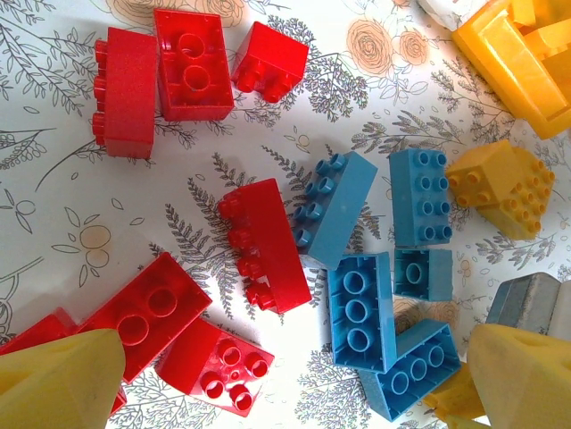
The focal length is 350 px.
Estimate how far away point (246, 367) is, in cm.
16.8
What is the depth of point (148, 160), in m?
0.175
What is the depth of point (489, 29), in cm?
23.8
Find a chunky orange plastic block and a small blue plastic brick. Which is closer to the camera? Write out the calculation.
Chunky orange plastic block: pixel (483, 178), depth ≈ 23.8 cm
Small blue plastic brick: pixel (363, 337), depth ≈ 19.8 cm
Comparison: 19.8 < 23.8
Closer: small blue plastic brick
